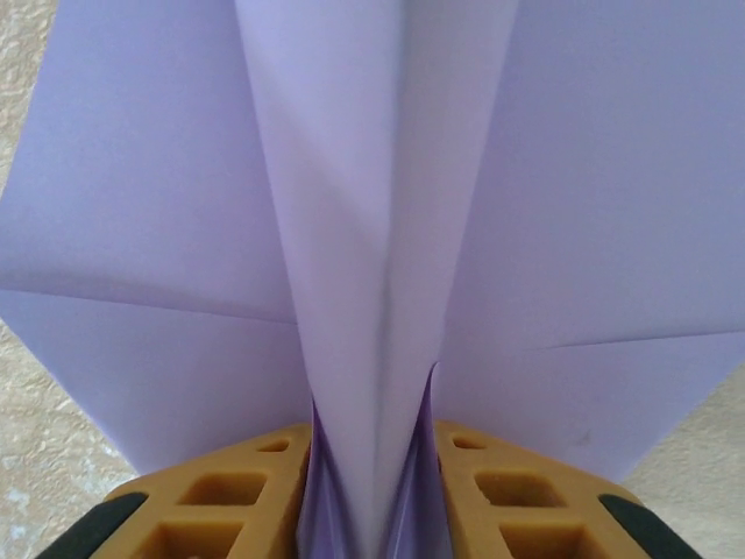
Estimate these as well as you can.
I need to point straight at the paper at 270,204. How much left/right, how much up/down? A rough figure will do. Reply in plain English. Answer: That's 20 millimeters left and 45 millimeters up.
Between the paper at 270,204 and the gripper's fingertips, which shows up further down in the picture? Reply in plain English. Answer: In the picture, the gripper's fingertips appear further down.
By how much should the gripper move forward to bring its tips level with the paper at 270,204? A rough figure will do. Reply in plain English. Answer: Roughly 17 millimeters ahead of the tips.
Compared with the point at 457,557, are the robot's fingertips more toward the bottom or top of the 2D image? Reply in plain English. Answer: The robot's fingertips are nearer the top of the 2D image than the point at 457,557.
